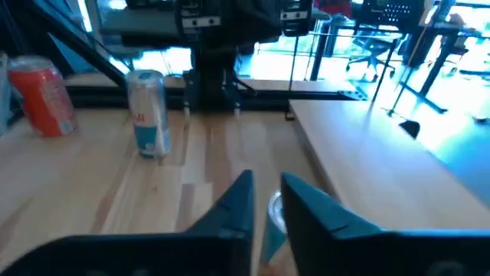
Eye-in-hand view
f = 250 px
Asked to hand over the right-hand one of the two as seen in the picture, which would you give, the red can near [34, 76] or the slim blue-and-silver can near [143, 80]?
The slim blue-and-silver can

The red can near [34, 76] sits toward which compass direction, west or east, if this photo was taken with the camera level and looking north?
West

